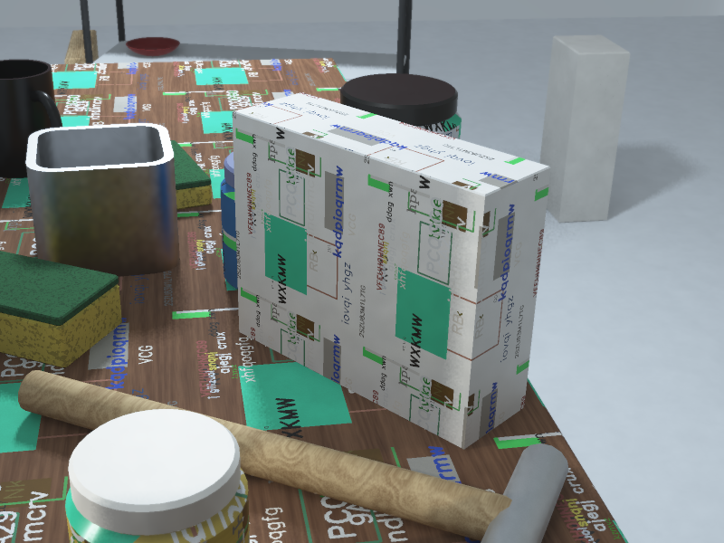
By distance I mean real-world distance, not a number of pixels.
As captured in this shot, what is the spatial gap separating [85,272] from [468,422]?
28.8 centimetres

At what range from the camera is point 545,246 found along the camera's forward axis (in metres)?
2.83

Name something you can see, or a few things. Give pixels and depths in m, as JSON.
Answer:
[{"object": "bin", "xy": [105, 199], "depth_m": 0.755}, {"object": "jar", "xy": [157, 481], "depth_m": 0.403}]

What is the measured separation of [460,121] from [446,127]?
2.1cm

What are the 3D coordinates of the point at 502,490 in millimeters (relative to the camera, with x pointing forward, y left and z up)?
(564, -77, -119)

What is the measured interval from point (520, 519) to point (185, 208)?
498 millimetres

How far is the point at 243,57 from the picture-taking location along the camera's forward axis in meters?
2.33

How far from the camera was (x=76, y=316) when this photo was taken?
0.67 meters

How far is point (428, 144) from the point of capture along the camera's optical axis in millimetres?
595

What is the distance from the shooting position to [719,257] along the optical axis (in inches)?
109.84

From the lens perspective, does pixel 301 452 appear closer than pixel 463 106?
Yes

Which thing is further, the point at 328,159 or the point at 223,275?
the point at 223,275

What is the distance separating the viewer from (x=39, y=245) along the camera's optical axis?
77.0cm

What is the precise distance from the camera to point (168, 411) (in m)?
0.45

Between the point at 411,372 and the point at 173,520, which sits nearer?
the point at 173,520

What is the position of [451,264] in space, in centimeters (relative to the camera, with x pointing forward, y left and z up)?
(55.7, -4.8, 0.4)

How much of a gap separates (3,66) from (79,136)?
0.21 m

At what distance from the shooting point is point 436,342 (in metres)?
0.58
